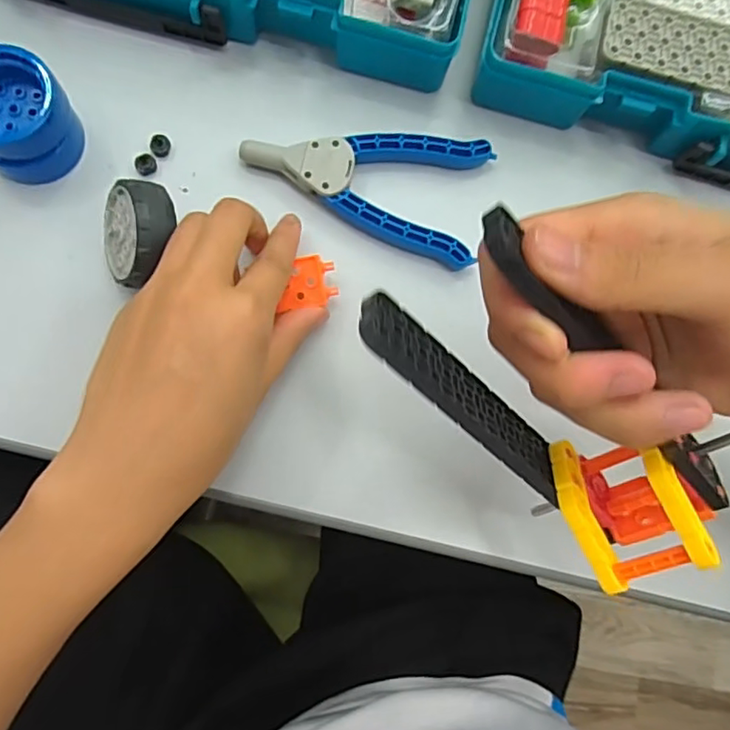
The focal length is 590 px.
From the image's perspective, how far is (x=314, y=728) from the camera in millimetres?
376

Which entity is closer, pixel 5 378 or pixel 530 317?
pixel 530 317

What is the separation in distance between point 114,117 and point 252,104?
0.07 m

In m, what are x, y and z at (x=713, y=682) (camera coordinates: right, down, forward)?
(0.540, 0.492, 0.913)

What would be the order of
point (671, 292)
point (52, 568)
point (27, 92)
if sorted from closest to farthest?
point (671, 292), point (52, 568), point (27, 92)

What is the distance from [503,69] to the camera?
0.31m

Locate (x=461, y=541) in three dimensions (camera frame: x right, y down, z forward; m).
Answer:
(0.049, 0.091, 0.301)

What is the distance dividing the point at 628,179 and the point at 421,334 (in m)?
0.20

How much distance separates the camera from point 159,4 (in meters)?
0.31

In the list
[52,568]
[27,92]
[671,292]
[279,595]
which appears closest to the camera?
[671,292]

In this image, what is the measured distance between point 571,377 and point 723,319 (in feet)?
0.14

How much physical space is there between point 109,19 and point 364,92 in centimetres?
14.3

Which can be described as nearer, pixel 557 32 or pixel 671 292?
pixel 671 292

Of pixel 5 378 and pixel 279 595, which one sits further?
pixel 279 595

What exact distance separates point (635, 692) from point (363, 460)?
0.87 meters

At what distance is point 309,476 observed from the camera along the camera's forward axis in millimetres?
302

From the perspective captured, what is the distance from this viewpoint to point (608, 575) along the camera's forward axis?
0.21m

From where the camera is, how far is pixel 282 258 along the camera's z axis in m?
0.28

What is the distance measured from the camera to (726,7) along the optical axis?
308 mm

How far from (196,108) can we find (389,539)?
0.25m

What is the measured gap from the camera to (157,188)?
0.887 ft

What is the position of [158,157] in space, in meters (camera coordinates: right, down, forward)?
(-0.110, -0.110, 0.313)

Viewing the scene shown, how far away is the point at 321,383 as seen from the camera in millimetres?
302
